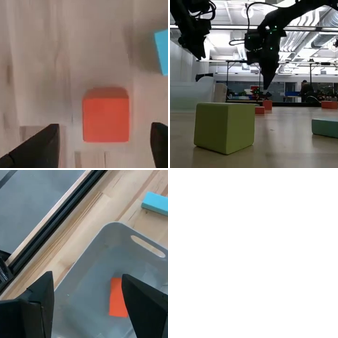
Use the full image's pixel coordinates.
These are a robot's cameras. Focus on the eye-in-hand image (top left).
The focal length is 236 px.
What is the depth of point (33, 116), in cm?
18.7
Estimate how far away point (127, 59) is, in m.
0.171
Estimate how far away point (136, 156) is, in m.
0.185
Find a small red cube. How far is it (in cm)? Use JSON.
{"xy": [104, 115], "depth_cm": 15.0}
